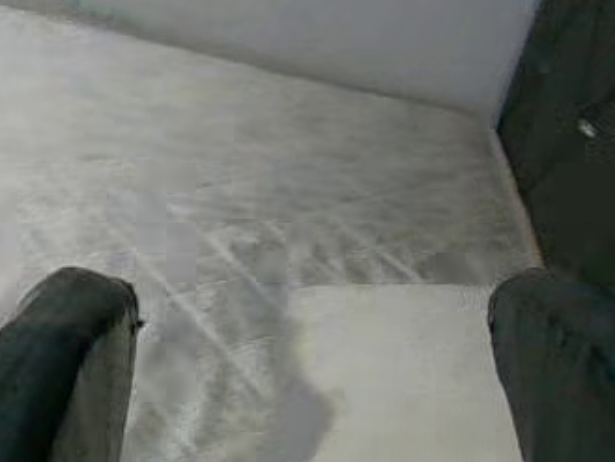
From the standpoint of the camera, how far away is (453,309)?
596 millimetres

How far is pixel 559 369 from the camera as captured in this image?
87 mm

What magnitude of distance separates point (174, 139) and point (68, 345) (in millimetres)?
998

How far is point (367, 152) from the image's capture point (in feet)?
3.753

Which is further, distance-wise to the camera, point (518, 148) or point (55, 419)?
point (518, 148)

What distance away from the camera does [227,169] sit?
100.8 cm

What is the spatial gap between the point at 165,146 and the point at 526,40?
0.637 metres

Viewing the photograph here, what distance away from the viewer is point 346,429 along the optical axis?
48.9 centimetres

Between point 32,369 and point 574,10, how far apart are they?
3.722 ft

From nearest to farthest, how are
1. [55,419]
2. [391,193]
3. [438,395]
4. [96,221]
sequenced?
1. [55,419]
2. [438,395]
3. [96,221]
4. [391,193]

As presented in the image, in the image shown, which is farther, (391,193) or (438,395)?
(391,193)

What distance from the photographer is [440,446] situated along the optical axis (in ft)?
1.484

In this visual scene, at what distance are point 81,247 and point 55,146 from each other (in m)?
0.227

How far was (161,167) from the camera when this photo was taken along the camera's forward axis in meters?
0.976

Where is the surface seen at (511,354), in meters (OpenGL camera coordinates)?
(0.027, -0.016, -0.103)

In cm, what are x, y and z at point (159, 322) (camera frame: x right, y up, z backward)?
(-14.2, -8.8, -72.5)

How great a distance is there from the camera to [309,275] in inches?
33.27

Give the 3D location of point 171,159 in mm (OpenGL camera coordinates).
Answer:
(-180, 94, -1000)

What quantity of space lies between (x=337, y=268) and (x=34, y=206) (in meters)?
0.347

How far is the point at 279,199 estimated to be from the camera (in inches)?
38.40

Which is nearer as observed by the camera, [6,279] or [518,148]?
[6,279]

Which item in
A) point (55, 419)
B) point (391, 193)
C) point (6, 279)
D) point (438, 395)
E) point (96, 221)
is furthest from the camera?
point (391, 193)

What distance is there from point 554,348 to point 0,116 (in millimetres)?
1027
